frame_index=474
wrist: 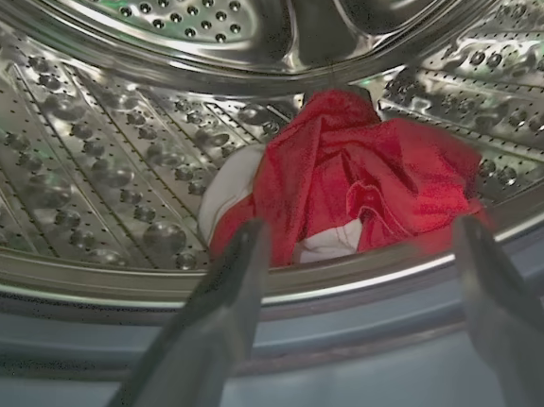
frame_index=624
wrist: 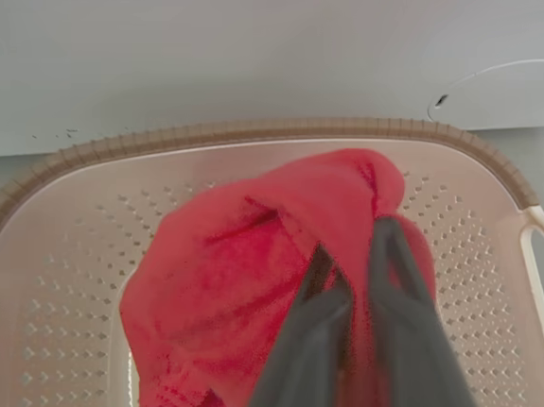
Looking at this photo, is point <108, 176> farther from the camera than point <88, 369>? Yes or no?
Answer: No.
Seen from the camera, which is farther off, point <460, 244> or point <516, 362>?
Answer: Point <460, 244>.
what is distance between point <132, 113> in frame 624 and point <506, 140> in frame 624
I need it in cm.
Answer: About 33.1 centimeters.
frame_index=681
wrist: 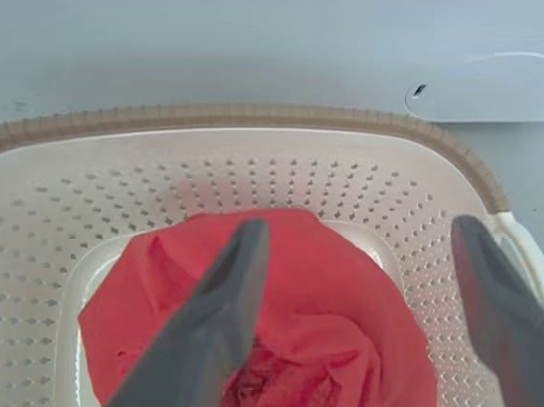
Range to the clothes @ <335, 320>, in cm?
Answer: About 26.6 centimeters.
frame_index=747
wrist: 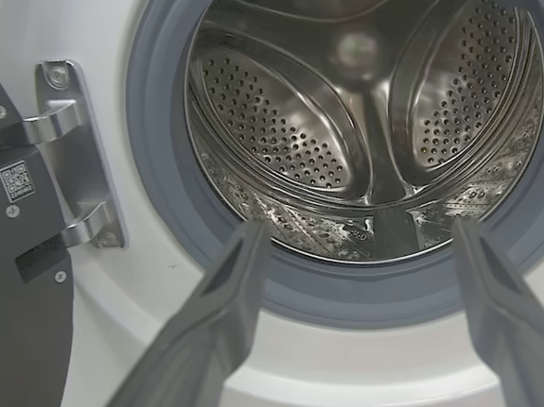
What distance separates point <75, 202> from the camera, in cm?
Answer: About 38.3 centimeters.
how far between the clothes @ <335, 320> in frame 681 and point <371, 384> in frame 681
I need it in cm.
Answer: About 4.0 centimeters.
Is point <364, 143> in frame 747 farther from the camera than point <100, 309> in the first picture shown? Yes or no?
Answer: Yes.
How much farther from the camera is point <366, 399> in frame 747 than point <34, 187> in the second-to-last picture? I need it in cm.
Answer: 14.9 centimeters.
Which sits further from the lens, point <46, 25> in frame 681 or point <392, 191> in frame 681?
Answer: Point <392, 191> in frame 681.
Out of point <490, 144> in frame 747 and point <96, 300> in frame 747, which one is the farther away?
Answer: Point <490, 144> in frame 747.
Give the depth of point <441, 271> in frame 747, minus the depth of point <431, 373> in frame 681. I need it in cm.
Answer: 11.7 centimeters.
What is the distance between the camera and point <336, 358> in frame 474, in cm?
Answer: About 19.7 centimeters.
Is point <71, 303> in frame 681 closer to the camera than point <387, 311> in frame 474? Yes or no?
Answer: No.
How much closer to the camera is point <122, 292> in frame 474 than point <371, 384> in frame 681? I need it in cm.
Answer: 4.6 centimeters.
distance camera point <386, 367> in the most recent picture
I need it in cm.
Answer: About 42.7 centimeters.
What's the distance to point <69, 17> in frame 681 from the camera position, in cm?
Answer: About 25.2 centimeters.
